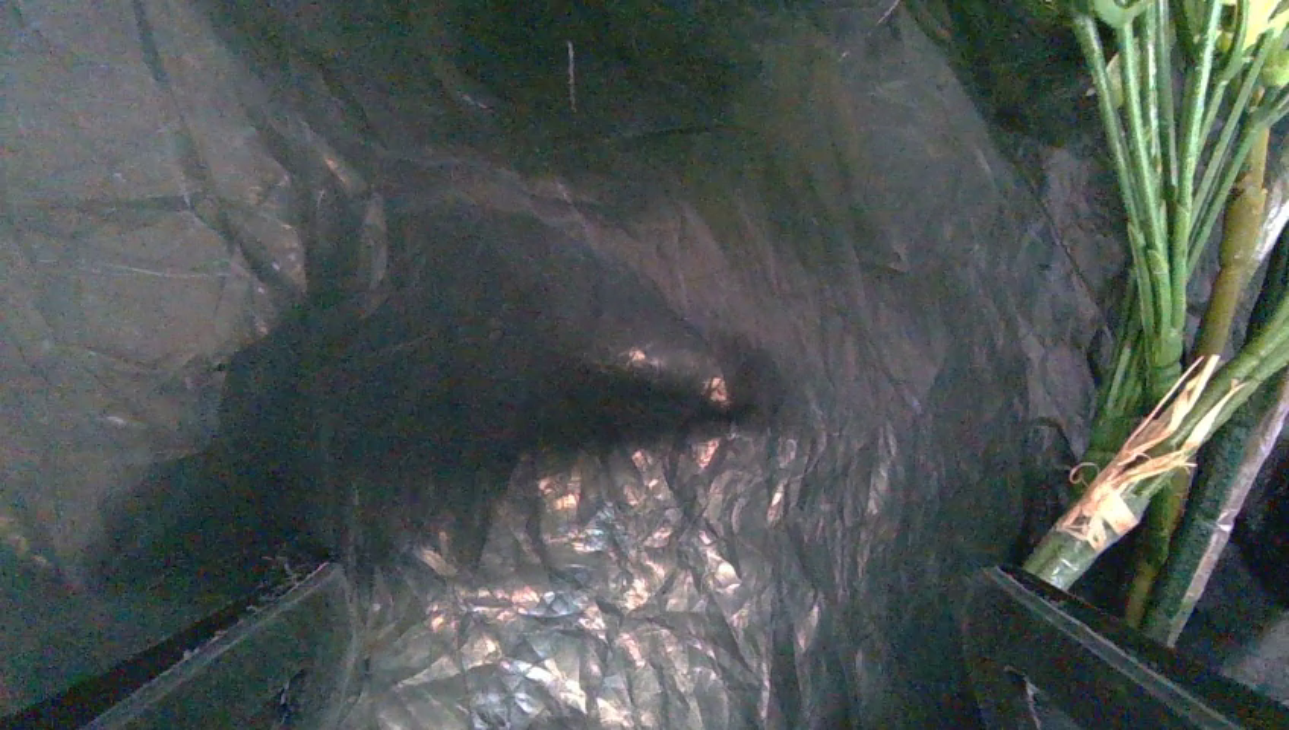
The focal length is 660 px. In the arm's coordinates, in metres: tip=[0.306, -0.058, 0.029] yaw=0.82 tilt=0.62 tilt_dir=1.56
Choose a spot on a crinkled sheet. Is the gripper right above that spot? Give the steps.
Crinkled sheet: pixel (640, 502)
Where the gripper would land: (594, 553)
Gap right in the image: about 0.009 m
Gap up in the image: about 0.008 m
Image right, in the arm's axes = (cos(yaw), sin(yaw)) = (cos(0.82), sin(0.82)) = (0.682, 0.731)
Image up, in the arm's axes = (-sin(yaw), cos(yaw)) = (-0.731, 0.682)
Move = gap right * image right + gap up * image up = 0.009 * (0.682, 0.731) + 0.008 * (-0.731, 0.682) = (0.000, 0.012) m
Target = tip + move = (0.306, -0.058) + (0.000, 0.012) = (0.306, -0.046) m
Length of the move = sqrt(0.000^2 + 0.012^2) = 0.012 m
Lined up (within 0.02 m)? 0.012 < 0.02, so yes
